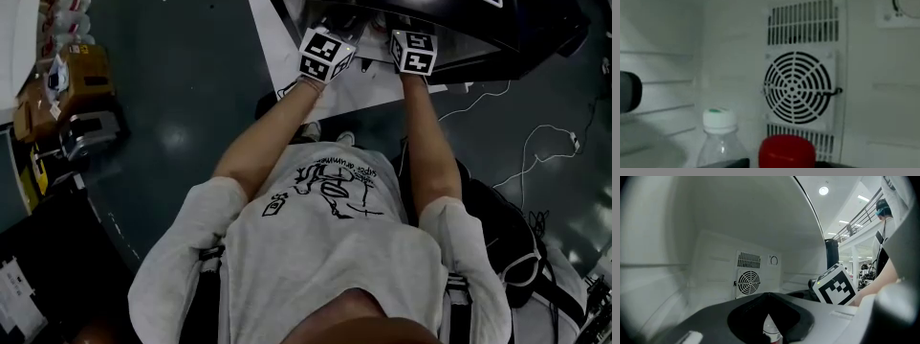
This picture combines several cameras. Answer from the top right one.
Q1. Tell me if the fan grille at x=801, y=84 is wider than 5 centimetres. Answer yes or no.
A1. yes

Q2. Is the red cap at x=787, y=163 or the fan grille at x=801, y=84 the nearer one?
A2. the red cap

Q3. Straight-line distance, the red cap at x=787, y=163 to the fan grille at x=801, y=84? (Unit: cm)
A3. approx. 10 centimetres

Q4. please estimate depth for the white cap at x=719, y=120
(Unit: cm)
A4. approx. 14 centimetres

